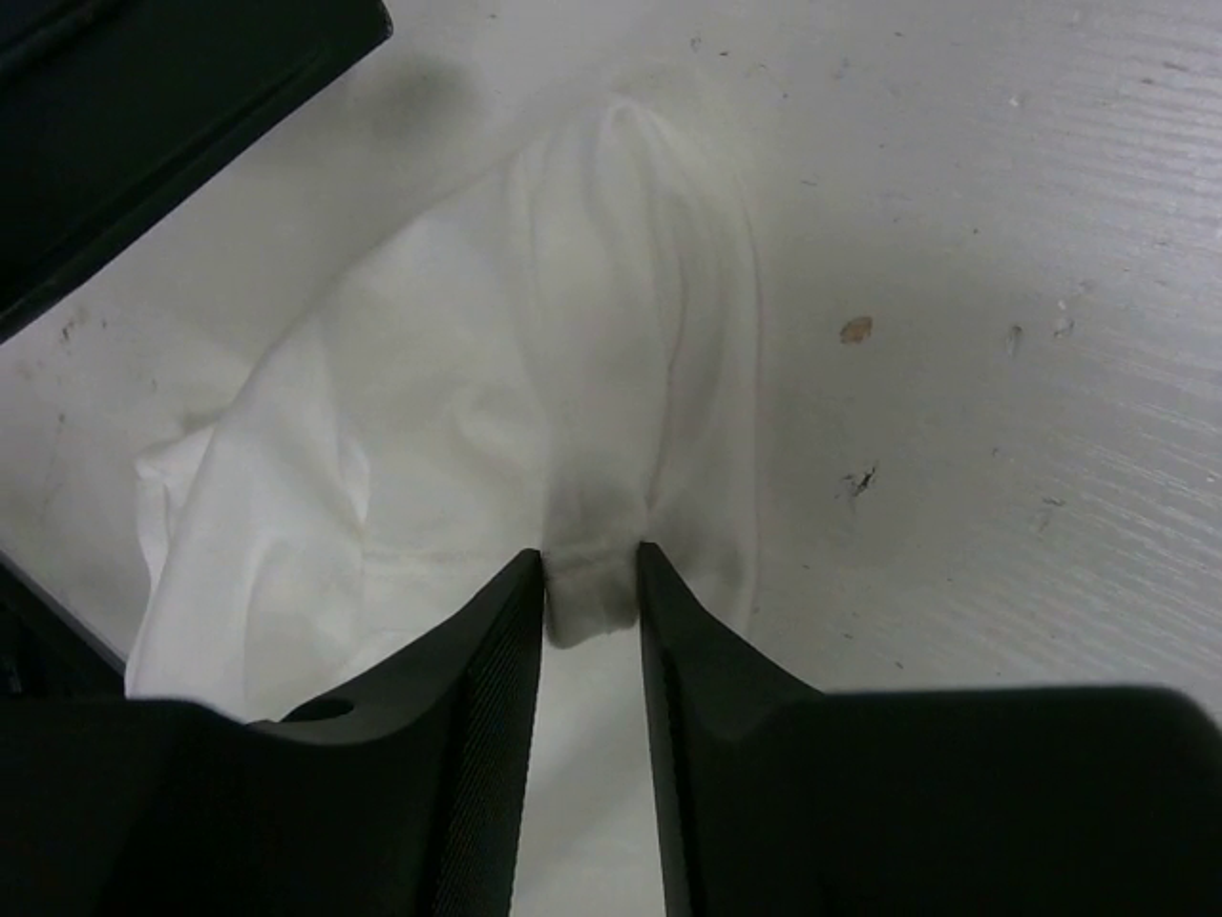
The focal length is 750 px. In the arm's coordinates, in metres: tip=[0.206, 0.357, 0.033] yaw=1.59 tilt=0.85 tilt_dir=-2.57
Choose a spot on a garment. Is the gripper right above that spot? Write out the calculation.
Garment: at (527, 373)
Going straight down, the gripper lands at: (594, 560)
Gap right in the picture ≈ -0.017 m
Gap up in the picture ≈ 0.037 m
Picture right, in the arm's axes = (cos(yaw), sin(yaw)) = (cos(1.59), sin(1.59)) = (-0.019, 1.000)
Picture up, in the arm's axes = (-sin(yaw), cos(yaw)) = (-1.000, -0.019)
Move = gap right * picture right + gap up * picture up = -0.017 * (-0.019, 1.000) + 0.037 * (-1.000, -0.019) = (-0.037, -0.018) m
New position = tip + move = (0.206, 0.357) + (-0.037, -0.018) = (0.169, 0.339) m
Distance to move = sqrt((-0.037)^2 + (-0.018)^2) = 0.041 m
Lined up (within 0.02 m)? 0.041 >= 0.02, so no
